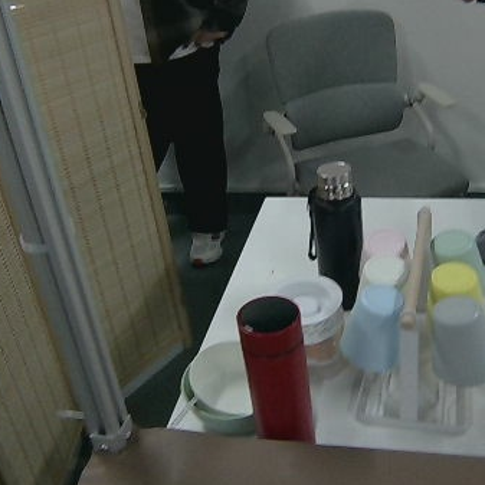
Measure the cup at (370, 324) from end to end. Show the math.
Physical size ≈ 10.1 cm
Edge pixels: (367, 371), (374, 285)
Apparent size = √((374 - 367)² + (371 - 285)²) = 86 px
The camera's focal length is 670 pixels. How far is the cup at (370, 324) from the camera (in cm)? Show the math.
Distance = focal length · physical size / apparent size = 670 · 10.1 / 86 = 78.7 cm
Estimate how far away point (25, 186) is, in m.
0.569
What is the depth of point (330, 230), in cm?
94.1
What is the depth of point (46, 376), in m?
1.454
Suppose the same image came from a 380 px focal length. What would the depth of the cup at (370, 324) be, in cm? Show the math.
Distance = focal length · physical size / apparent size = 380 · 10.1 / 86 = 44.6 cm
